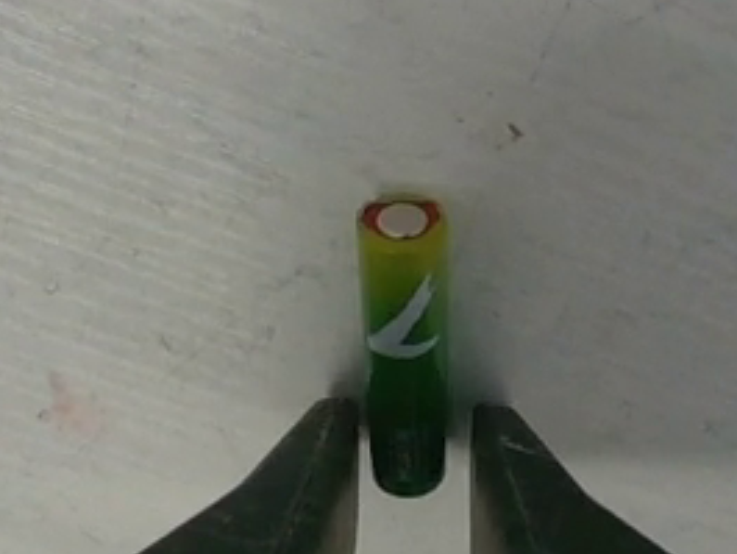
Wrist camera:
Prompt: Under 8 centimeters from the camera, point (485, 396)? Reply YES or NO.
Response: NO.

Prompt: What distance is point (718, 530) from the camera at, in cm?
Response: Approximately 15.5 centimeters.

Prompt: Estimate the camera's range to point (546, 57). Answer in cm.
Response: Approximately 11.1 centimeters.

